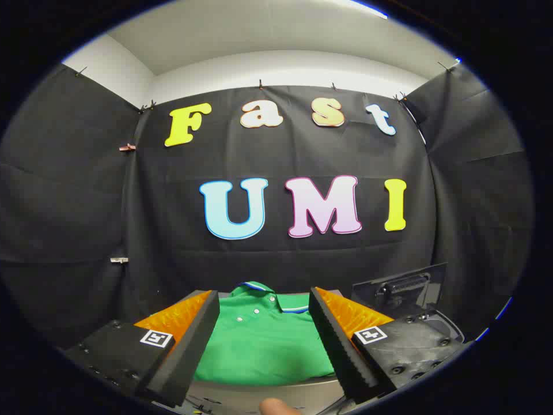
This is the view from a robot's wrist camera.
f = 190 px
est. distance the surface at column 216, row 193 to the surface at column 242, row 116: 53 cm
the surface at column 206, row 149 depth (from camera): 90 cm
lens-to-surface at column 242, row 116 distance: 94 cm
